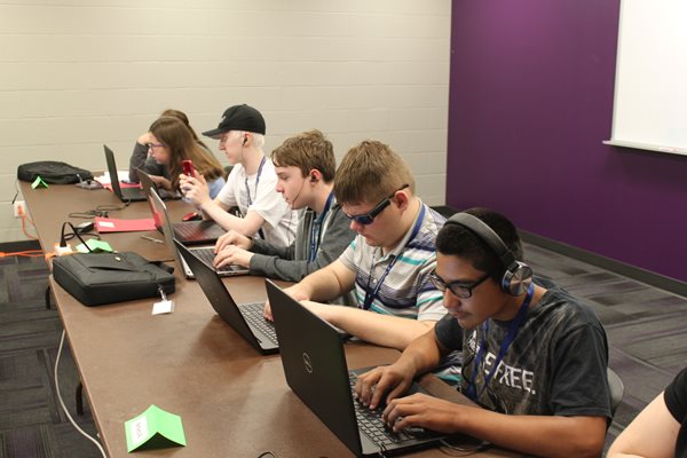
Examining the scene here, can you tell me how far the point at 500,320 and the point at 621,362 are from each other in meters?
2.21

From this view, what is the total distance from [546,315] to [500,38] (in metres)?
4.80

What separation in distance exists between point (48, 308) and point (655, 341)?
334 centimetres

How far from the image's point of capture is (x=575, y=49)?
5.04 meters

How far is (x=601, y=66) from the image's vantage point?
4828 millimetres

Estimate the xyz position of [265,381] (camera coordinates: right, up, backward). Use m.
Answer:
(-0.18, -0.35, -1.67)

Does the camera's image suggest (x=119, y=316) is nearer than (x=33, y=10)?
Yes

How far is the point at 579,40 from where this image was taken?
5.00 metres

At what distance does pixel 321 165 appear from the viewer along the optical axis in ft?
8.08

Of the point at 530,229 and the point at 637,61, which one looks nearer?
the point at 637,61

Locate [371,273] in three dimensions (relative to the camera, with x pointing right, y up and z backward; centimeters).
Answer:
(8, -13, -208)

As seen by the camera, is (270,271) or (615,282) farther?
(615,282)

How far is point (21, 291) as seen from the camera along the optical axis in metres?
4.57

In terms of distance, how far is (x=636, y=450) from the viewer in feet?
4.32

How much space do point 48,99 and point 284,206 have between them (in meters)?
3.12

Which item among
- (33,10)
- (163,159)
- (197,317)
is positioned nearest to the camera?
(197,317)

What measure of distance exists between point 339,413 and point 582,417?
0.45 m

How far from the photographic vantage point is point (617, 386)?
4.74ft

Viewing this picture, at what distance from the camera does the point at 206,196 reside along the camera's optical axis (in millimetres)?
3133

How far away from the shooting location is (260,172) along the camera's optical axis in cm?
324

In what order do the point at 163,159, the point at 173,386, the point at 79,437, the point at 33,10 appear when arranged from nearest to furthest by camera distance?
the point at 173,386
the point at 79,437
the point at 163,159
the point at 33,10

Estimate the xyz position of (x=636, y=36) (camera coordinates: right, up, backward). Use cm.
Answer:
(182, 120, -453)

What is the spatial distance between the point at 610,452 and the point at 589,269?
150 inches
